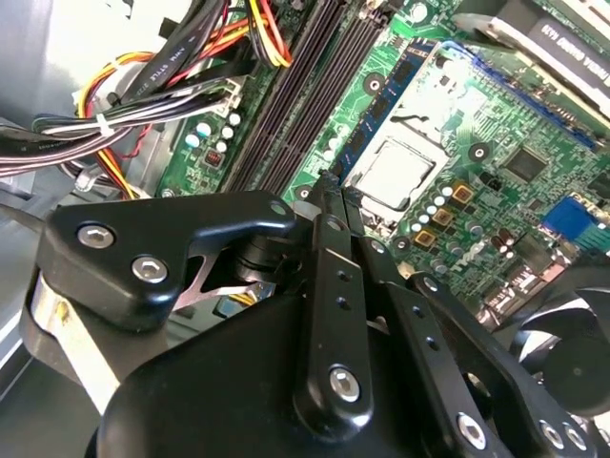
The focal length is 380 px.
Ranking the point at (33, 228) and the point at (92, 287) by distance from the camera, which comes out farther? The point at (33, 228).
is the camera less than 300 millimeters away from the point at (209, 183) Yes.
How far would I have to move to get from the point at (480, 93) to the point at (527, 364) in a straight line? 151 millimeters.
The point at (299, 145) closer than the point at (457, 378)? No.
